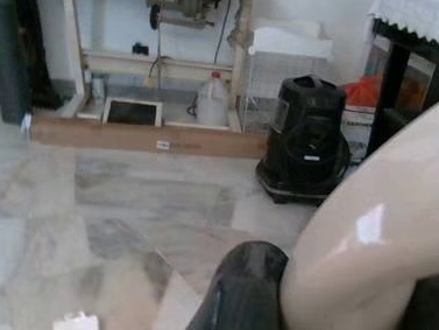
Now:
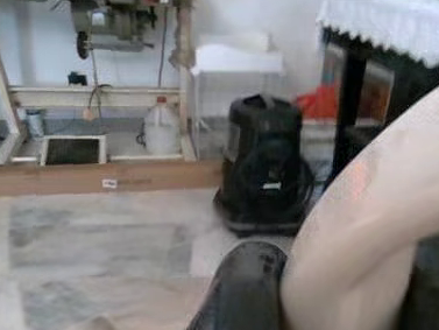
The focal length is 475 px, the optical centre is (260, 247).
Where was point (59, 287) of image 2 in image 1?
[118, 224]
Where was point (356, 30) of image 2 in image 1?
[404, 22]
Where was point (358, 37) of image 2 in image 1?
[405, 28]
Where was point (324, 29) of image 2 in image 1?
[374, 20]
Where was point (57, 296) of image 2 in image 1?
[116, 231]
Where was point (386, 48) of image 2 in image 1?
[429, 39]
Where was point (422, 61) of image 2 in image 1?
out of view
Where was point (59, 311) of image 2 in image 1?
[118, 243]
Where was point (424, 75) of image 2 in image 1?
out of view
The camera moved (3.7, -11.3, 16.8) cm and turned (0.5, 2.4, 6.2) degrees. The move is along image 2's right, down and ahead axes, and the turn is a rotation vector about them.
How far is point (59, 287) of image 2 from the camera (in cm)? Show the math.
Match in image 1: (118, 224)
Lens distortion: small
Without the rotation = (118, 224) rotated by (-0.5, -2.4, -6.2) degrees = (95, 245)
Parallax in y = 245 - 287 = -42 px
Pixels from centre = 245 - 247 = -2 px
Depth = (focal length * move down - pixels from centre * move ahead) / parallax = (475 * (-11.3) - (-2) * 16.8) / (-42) = (-5367.5 - (-33.6)) / (-42) = -5333.9 / (-42) = 127.0 cm
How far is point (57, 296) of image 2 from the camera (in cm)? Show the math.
Match in image 1: (116, 231)
Lens distortion: small
Without the rotation = (116, 231) rotated by (-0.5, -2.4, -6.2) degrees = (93, 252)
Parallax in y = 252 - 296 = -44 px
Pixels from centre = 252 - 247 = 5 px
Depth = (focal length * move down - pixels from centre * move ahead) / parallax = (475 * (-11.3) - 5 * 16.8) / (-44) = (-5367.5 - 84) / (-44) = -5451.5 / (-44) = 123.9 cm
